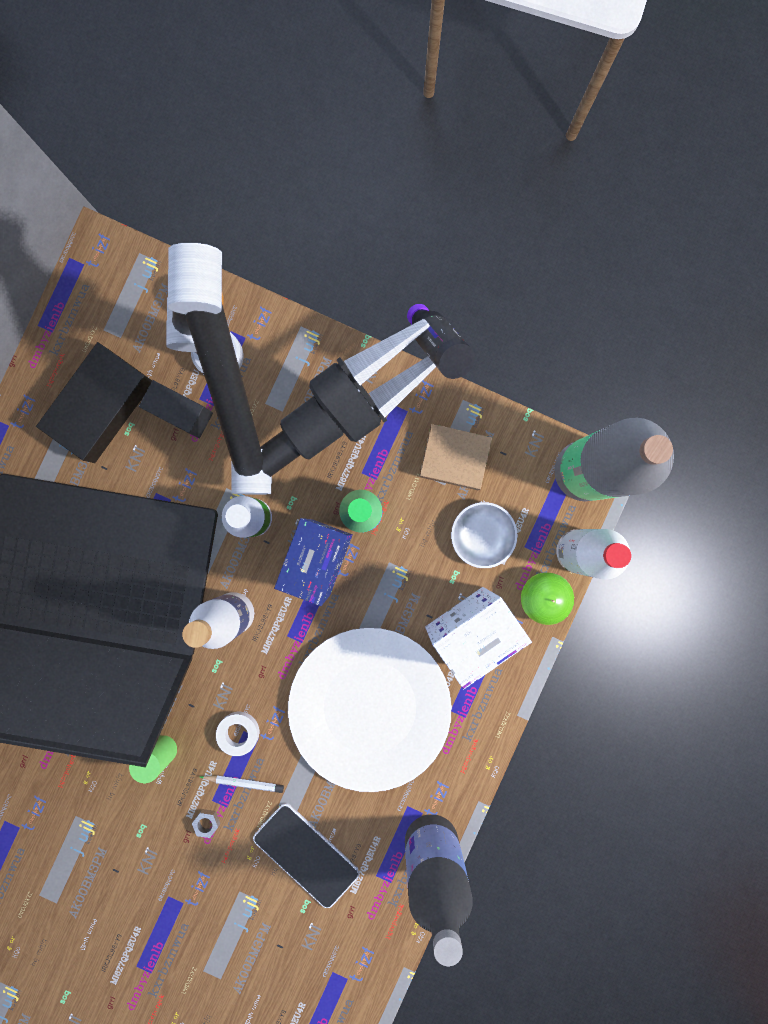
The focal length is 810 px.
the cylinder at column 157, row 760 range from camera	1.065 m.
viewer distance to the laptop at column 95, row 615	1.144 m.
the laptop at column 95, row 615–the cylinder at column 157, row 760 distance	0.225 m.
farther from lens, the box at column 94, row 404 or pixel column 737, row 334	Pixel column 737, row 334.
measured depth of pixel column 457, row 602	1.158 m.
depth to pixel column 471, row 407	1.163 m.
